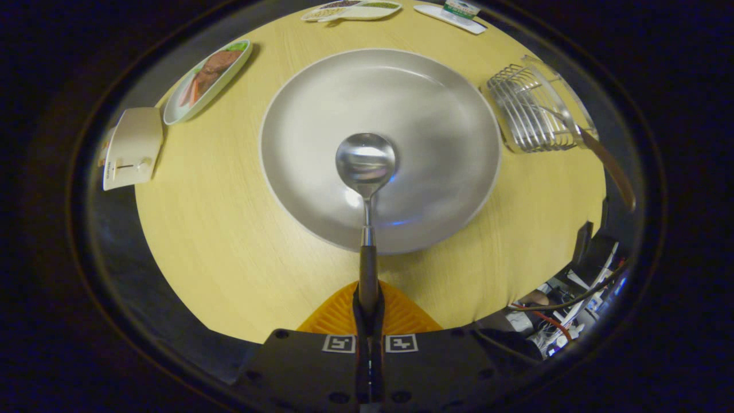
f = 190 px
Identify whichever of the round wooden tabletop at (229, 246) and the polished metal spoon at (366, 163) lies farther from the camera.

The round wooden tabletop

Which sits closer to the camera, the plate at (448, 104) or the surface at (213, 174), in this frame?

The plate at (448, 104)

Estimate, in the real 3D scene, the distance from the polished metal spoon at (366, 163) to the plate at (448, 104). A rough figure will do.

108 mm

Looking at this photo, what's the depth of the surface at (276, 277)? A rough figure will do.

191 mm

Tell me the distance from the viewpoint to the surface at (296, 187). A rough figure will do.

156 mm

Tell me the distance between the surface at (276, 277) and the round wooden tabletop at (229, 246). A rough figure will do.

79 mm

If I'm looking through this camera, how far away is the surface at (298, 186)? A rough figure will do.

156 mm

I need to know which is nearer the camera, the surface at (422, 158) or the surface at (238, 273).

The surface at (422, 158)

